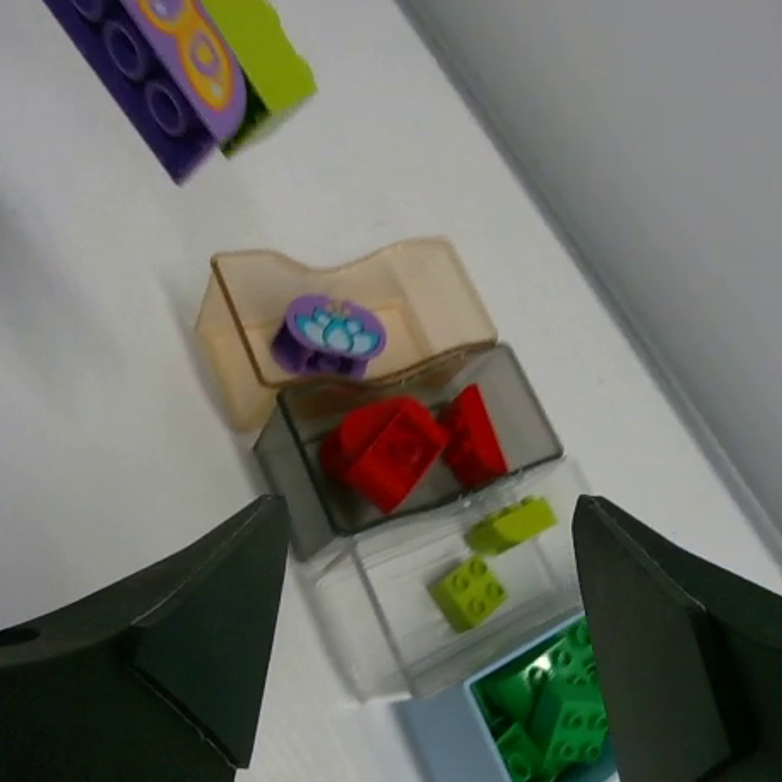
Q1. After a horizontal flip of the image, would the purple lego at (x=329, y=334) sit on the left side of the purple block at (x=100, y=26)?
A1. yes

Q2. In this photo, which edge of the purple lego at (x=329, y=334) faces toward the purple block at (x=100, y=26): left or right?
A2. left

Q3. Assuming they are the same real size, which would fill less of this camera's frame, the purple block at (x=100, y=26) or the purple lego at (x=329, y=334)?
A3. the purple lego

Q4. If the purple lego at (x=329, y=334) and the purple block at (x=100, y=26) were towed in a line straight toward the camera, would the purple block at (x=100, y=26) be in front?
A4. yes

